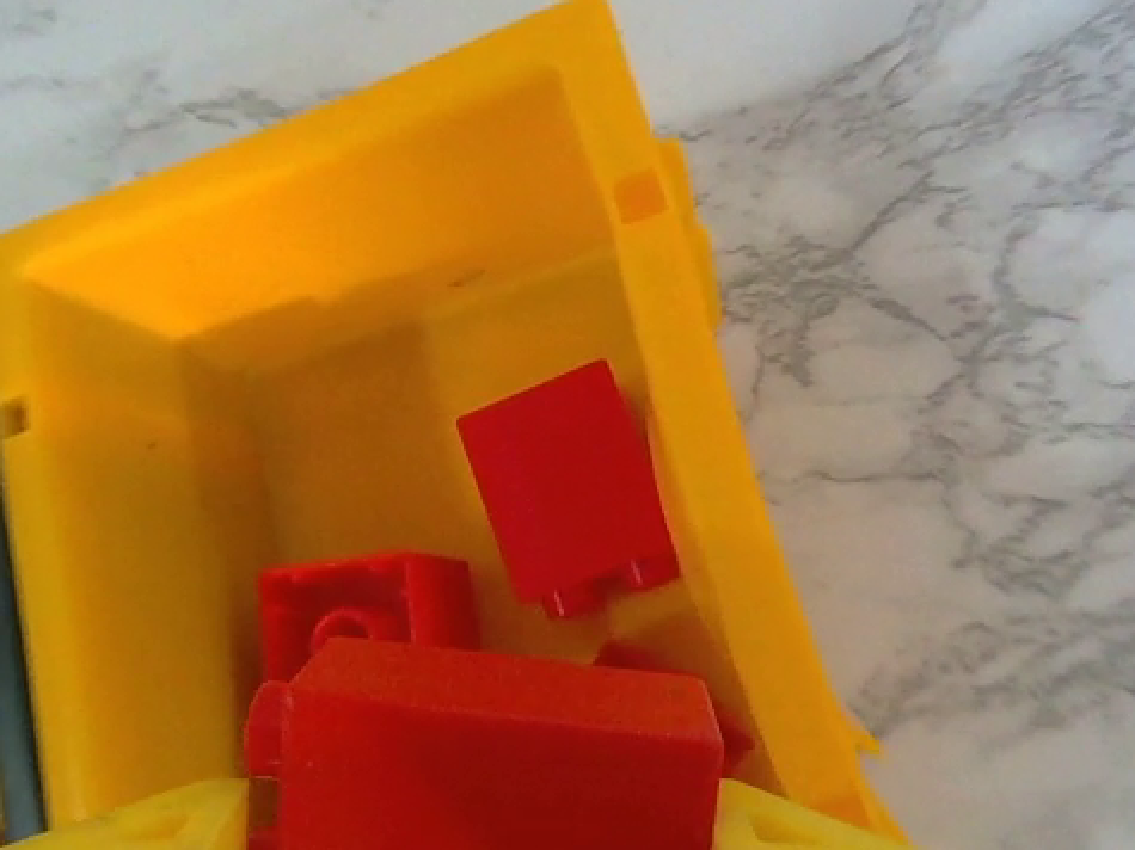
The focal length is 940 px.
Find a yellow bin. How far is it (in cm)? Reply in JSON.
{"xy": [244, 345], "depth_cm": 21.4}
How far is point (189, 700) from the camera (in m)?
0.175
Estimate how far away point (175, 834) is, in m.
0.080
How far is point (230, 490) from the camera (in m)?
0.211
